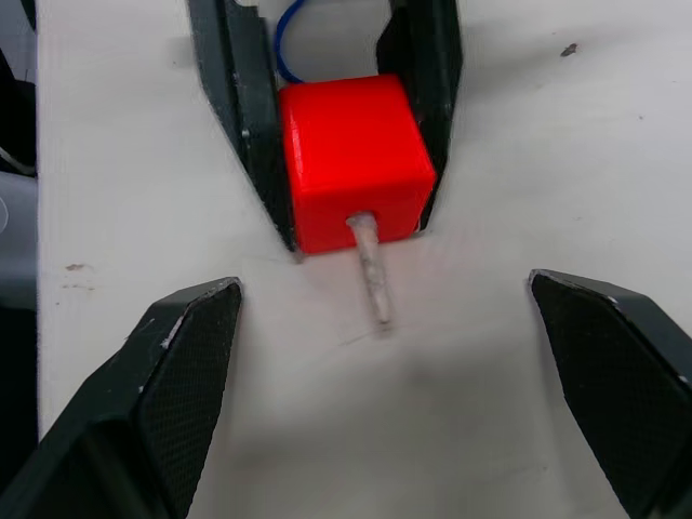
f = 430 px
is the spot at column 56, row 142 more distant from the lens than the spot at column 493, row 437 Yes
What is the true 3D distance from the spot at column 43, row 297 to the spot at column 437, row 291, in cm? 9.8
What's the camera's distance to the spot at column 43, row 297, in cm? 10.4
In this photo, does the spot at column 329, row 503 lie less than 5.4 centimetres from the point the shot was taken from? No
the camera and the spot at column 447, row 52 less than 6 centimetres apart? No
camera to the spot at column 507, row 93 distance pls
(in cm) 12.7
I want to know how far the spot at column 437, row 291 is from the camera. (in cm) 10.4
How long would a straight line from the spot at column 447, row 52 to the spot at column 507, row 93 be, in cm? 4.1
